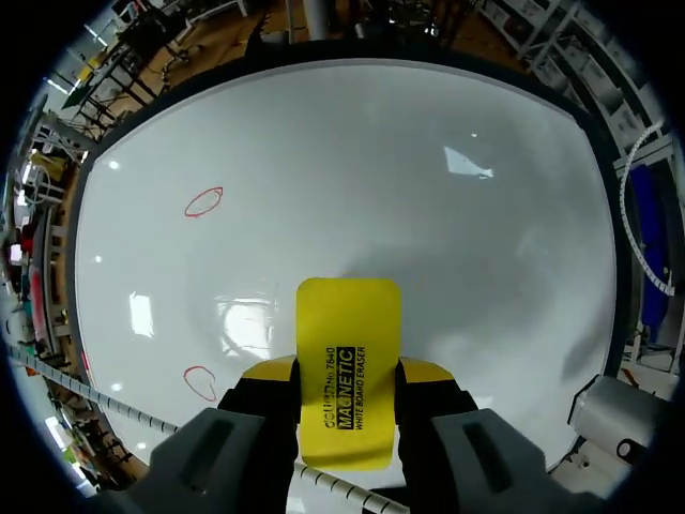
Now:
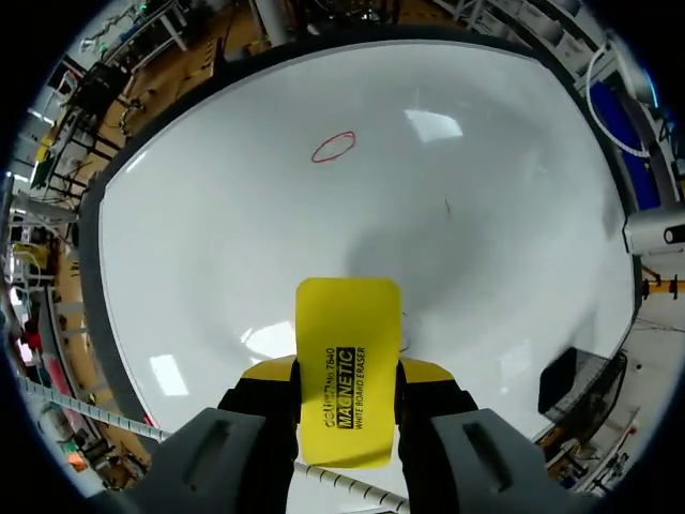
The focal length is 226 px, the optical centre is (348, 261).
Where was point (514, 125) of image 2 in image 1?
[463, 203]
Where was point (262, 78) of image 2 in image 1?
[198, 101]
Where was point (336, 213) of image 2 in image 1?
[182, 272]
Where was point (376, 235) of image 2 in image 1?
[202, 304]
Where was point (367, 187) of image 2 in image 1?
[207, 256]
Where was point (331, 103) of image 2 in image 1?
[221, 147]
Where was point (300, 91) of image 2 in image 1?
[209, 126]
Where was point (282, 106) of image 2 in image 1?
[190, 143]
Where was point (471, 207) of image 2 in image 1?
hidden
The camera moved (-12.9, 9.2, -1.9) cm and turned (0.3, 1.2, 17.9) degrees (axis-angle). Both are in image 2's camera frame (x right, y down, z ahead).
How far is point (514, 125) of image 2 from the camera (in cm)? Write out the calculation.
Same point in image 1: (463, 203)
Lens distortion: too large to triangulate
Depth by eye: about 17.5 cm
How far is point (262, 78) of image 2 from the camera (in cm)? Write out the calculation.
Same point in image 1: (198, 101)
Lens distortion: too large to triangulate
Depth by eye: about 18.6 cm
